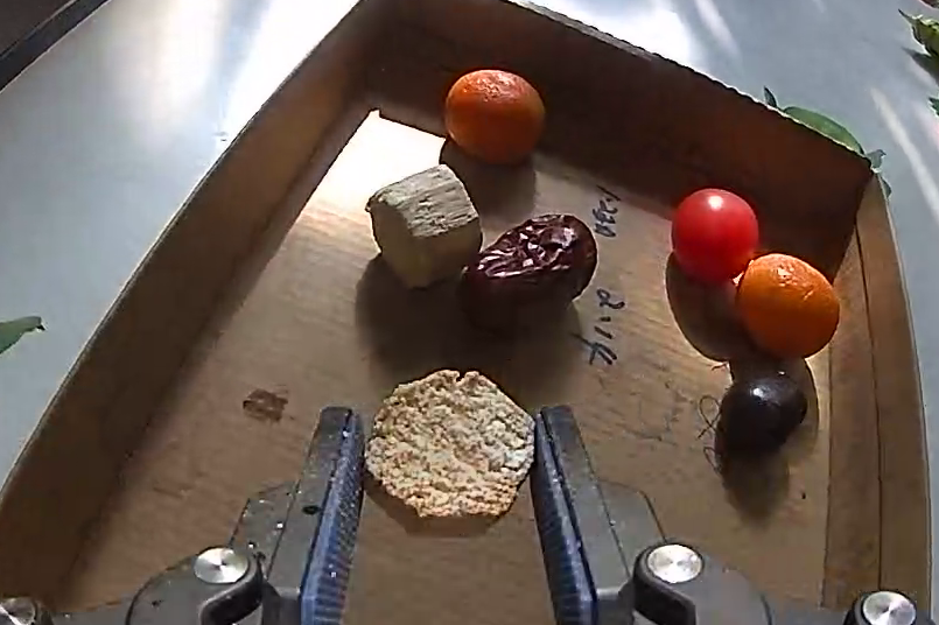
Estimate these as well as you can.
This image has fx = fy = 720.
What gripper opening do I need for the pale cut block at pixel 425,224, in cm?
2.8cm
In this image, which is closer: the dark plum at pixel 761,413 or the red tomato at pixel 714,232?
the dark plum
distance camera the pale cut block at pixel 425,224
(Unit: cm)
18.3cm
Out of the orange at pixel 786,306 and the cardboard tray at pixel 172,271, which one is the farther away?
the orange
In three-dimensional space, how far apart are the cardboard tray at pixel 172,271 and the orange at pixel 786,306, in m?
0.173m
